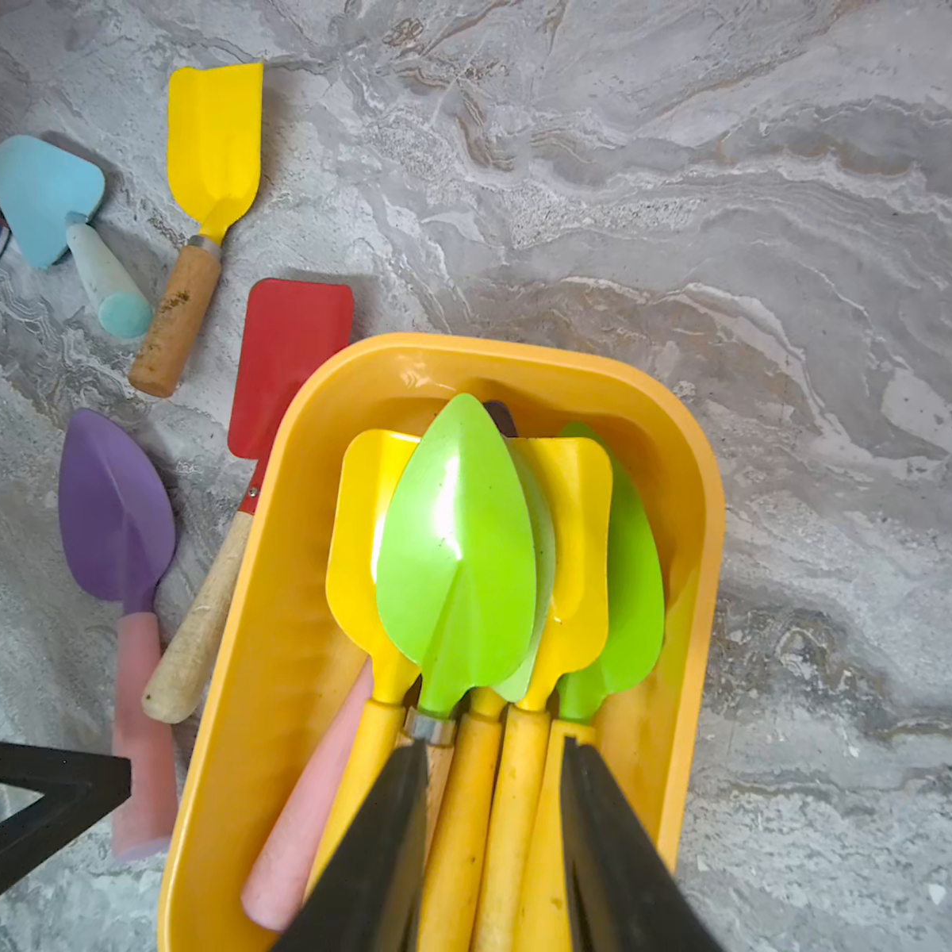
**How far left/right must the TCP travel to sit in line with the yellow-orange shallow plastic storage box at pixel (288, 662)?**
Left 8.8 cm.

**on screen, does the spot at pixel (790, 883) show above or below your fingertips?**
Below.

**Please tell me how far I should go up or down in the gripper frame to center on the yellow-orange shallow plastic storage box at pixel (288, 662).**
Down 7.7 cm.

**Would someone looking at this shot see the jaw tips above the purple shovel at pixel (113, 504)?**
No.

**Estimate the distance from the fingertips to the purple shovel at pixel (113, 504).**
29.8 cm.

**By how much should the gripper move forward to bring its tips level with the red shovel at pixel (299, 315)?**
21.7 cm.

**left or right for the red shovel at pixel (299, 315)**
Left.

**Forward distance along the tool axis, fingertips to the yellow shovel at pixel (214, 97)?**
30.4 cm.

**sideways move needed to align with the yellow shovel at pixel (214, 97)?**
Left 16.9 cm.

